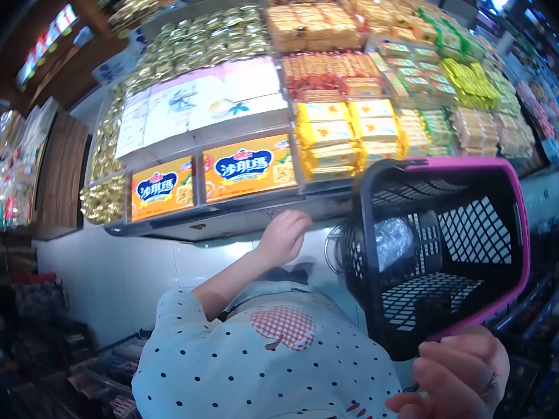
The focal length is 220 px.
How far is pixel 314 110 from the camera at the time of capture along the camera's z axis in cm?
50.6

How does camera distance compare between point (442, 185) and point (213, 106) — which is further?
point (213, 106)

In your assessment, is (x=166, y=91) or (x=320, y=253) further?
(x=320, y=253)

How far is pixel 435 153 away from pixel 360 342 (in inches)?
28.01

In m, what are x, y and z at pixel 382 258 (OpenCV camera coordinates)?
(0.380, 0.177, 0.717)

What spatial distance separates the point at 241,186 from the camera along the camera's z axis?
60.5 centimetres

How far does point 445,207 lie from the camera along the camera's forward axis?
0.683 meters

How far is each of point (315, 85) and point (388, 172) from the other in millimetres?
368

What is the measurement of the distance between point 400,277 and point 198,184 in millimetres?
808

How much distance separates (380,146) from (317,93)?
0.242 m

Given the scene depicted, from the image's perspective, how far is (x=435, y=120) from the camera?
578mm

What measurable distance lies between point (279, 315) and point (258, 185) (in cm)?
43.5

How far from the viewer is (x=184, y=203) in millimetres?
608

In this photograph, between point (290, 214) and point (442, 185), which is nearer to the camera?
point (290, 214)

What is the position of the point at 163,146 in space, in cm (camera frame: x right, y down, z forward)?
(-36.6, -20.1, 59.0)

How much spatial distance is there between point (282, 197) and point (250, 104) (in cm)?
31.7

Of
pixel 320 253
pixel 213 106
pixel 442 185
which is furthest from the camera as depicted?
pixel 320 253

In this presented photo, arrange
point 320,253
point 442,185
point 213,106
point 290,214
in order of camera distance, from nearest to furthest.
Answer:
point 290,214 → point 442,185 → point 213,106 → point 320,253

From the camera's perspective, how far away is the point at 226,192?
0.605m

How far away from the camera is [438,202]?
71.3 cm

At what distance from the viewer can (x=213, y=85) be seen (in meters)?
0.578

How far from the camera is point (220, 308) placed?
356 mm

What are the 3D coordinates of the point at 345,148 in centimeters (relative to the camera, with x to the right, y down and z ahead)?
(16.5, -15.5, 51.5)
